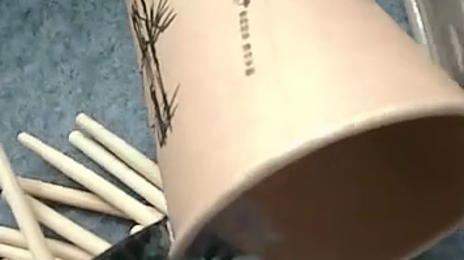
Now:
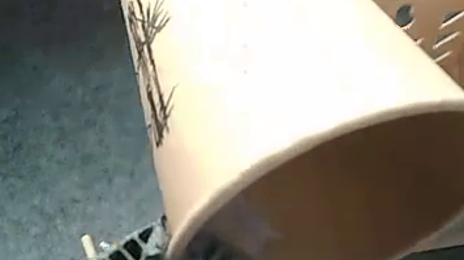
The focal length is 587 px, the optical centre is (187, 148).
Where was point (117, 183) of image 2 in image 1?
[48, 32]
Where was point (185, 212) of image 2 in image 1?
moved
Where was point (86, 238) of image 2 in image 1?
out of view
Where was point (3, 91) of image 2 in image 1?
out of view
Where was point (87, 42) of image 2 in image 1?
out of view
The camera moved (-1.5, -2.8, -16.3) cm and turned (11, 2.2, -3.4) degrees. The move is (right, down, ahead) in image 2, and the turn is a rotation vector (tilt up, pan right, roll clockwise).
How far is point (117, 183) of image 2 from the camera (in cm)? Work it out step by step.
In image 1: (48, 32)
Lens distortion: small
Without the rotation = (48, 32) rotated by (-11, -2.2, 3.4) degrees = (31, 137)
Shift in x = 31 − 117 = -86 px
Pixels from centre = 31 − 187 = -156 px
Depth = (focal length × move right − pixels from centre × move ahead) / shift = (587 × (-1.5) − (-156) × (-16.3)) / (-86) = (-880.5 − 2542.8) / (-86) = -3423.3 / (-86) = 39.8 cm
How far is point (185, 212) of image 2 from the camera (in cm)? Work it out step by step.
In image 1: it moved, so can't triangulate
Estimated depth ≈ 11.4 cm
